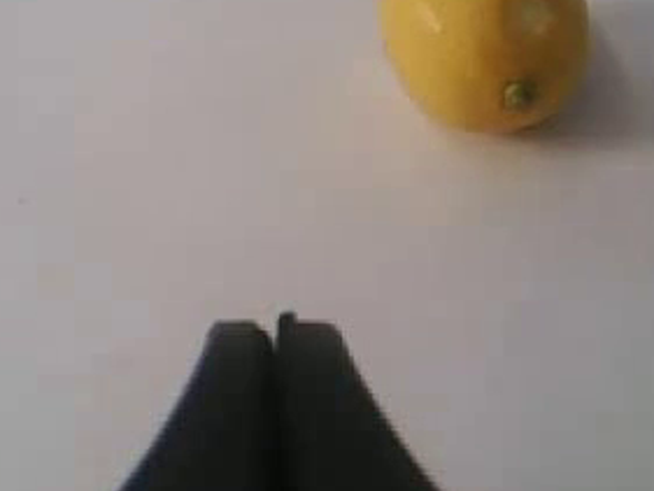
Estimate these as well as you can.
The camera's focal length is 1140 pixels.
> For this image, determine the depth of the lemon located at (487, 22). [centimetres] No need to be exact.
28
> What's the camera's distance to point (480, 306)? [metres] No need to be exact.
0.28
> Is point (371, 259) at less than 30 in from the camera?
yes
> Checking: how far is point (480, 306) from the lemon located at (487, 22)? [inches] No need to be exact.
3
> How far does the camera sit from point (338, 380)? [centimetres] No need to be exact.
10
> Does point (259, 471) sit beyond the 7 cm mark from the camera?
yes
